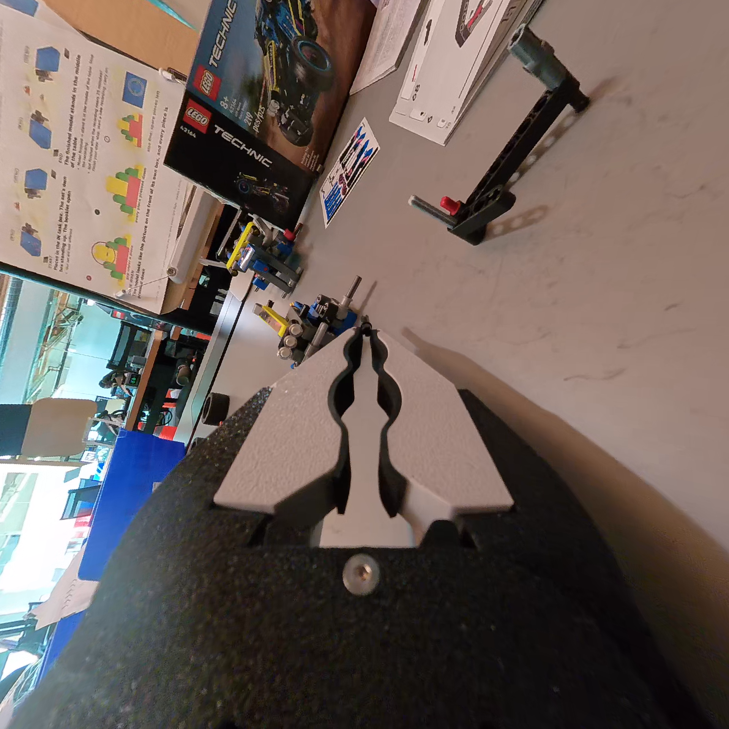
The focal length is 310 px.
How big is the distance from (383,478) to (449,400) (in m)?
0.031

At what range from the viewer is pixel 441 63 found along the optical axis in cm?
19.9

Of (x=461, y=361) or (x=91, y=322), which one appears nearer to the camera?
(x=461, y=361)

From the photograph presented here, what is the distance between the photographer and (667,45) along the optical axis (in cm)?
10.5

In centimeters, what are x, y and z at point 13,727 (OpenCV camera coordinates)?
(-4.5, 4.7, 3.9)

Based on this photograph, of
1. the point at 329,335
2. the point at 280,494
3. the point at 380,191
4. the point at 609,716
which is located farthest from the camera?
the point at 380,191

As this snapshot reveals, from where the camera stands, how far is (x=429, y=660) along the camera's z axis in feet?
0.136

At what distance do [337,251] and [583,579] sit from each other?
264 mm

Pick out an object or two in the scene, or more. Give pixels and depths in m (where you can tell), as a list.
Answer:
- small black pin (366, 326)
- grey table (552, 315): 0.112 m
- black L-shaped beam (513, 158): 0.132 m
- toy set box (252, 118): 0.314 m

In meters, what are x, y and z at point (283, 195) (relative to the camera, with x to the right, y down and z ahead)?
(-0.094, -0.196, 0.354)

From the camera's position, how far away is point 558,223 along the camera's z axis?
0.119 meters

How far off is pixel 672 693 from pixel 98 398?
6.557 metres

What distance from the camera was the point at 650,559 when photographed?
0.254ft

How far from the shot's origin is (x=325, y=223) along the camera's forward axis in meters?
0.309

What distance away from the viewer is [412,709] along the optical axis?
38 millimetres

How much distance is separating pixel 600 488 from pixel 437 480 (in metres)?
0.056

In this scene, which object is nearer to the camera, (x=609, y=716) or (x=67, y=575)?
(x=609, y=716)

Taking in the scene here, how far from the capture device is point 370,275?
0.715 ft
